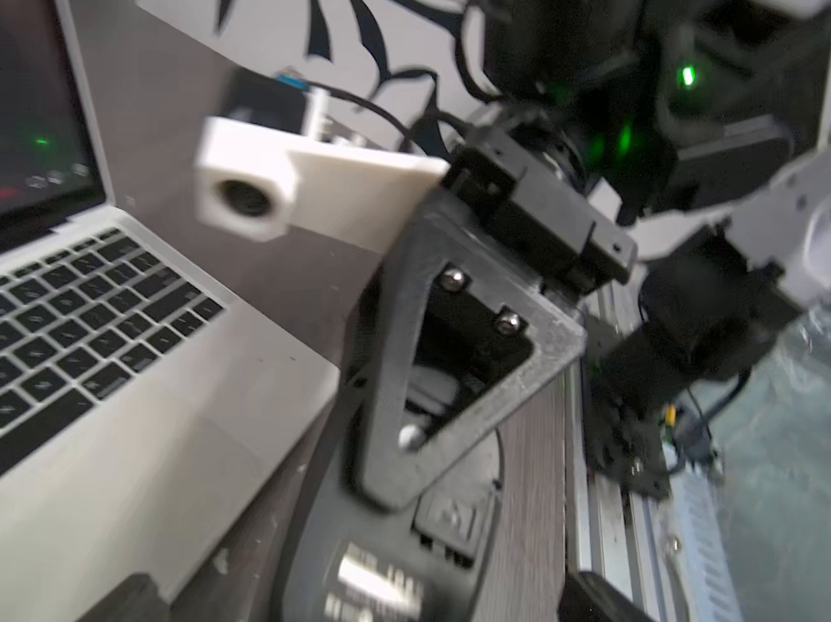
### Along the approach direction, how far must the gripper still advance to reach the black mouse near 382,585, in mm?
The black mouse near 382,585: 5 mm.

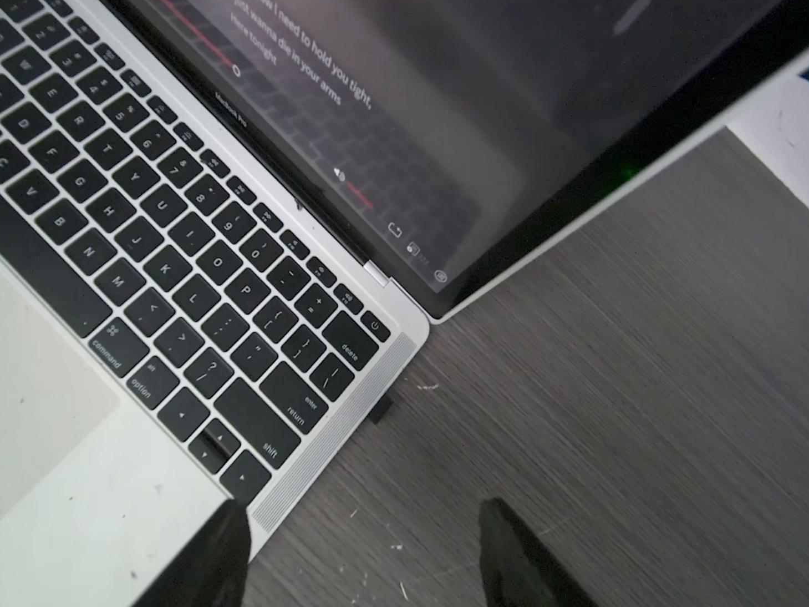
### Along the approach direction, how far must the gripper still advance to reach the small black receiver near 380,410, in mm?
The small black receiver near 380,410: 81 mm.

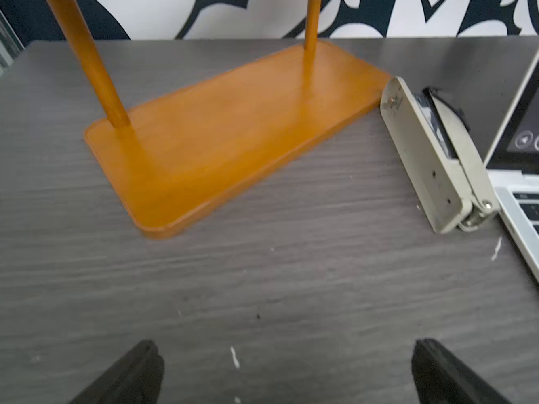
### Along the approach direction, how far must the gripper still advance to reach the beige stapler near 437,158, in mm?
The beige stapler near 437,158: 123 mm.

